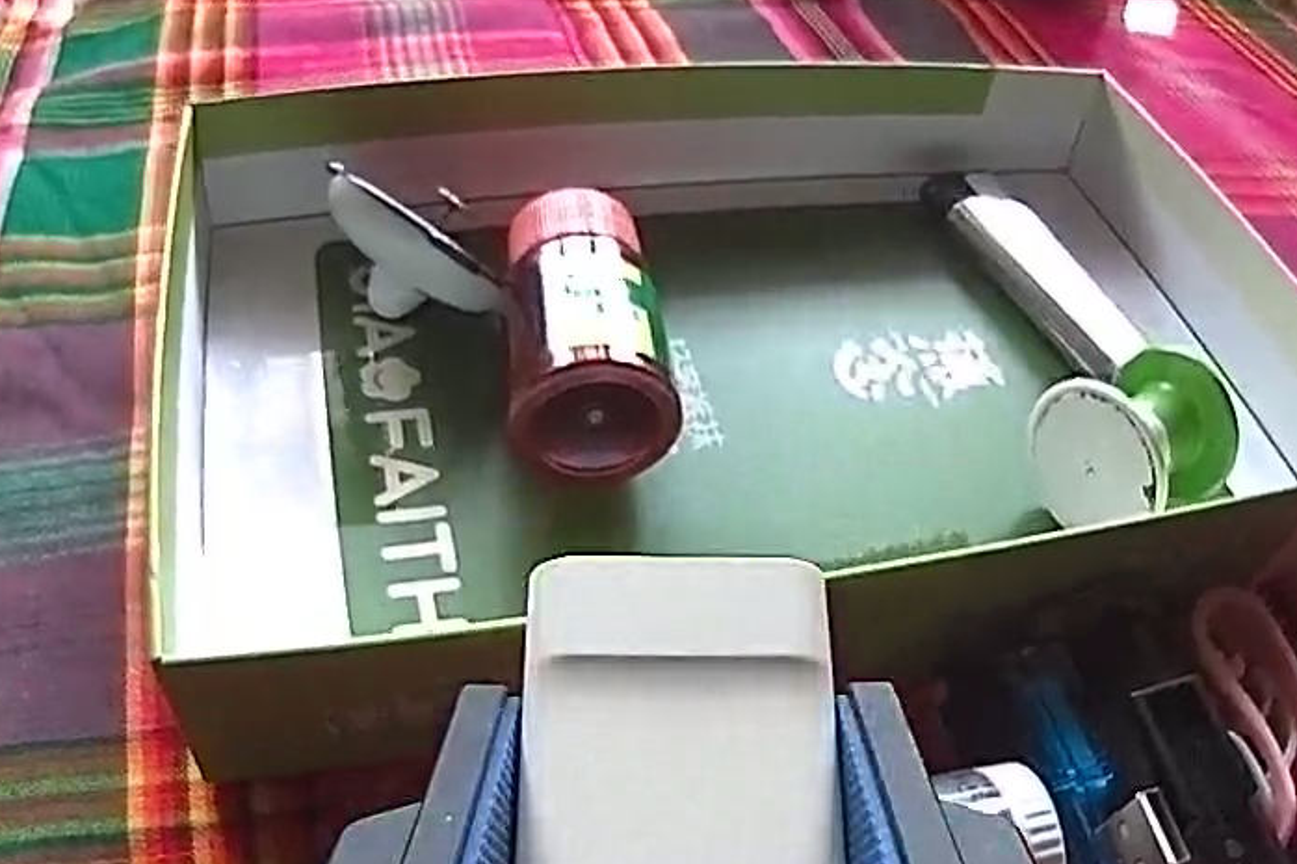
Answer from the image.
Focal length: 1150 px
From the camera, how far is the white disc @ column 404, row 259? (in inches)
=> The camera is 8.7 in from the white disc @ column 404, row 259.
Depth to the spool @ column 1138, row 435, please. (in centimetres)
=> About 19.9 cm.
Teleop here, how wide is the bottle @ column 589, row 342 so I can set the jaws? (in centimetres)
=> About 2.8 cm across.
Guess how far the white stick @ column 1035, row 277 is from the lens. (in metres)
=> Around 0.264 m.
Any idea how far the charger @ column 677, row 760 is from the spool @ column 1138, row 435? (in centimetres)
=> 12.9 cm or so.
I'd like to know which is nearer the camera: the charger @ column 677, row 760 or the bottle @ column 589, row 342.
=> The nearer one is the charger.
